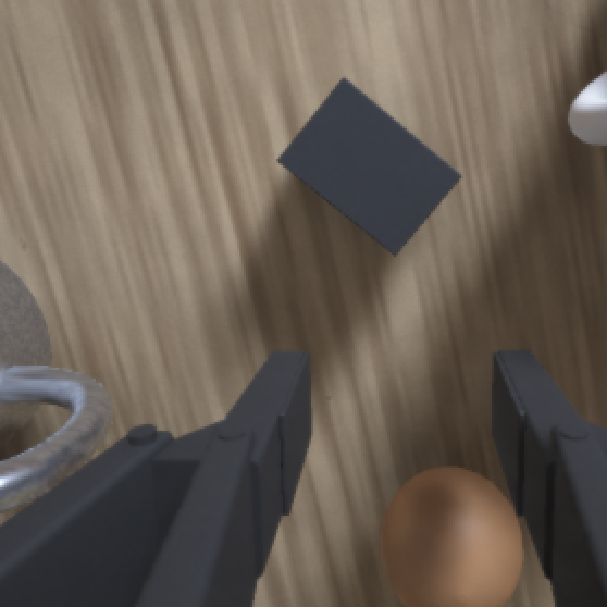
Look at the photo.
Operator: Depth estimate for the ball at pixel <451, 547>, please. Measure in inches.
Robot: 6.7 in
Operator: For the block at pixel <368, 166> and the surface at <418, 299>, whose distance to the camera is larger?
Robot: The surface at <418, 299>
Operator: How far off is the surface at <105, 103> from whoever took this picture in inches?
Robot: 7.2 in
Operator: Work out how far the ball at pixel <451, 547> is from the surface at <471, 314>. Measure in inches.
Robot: 2.6 in
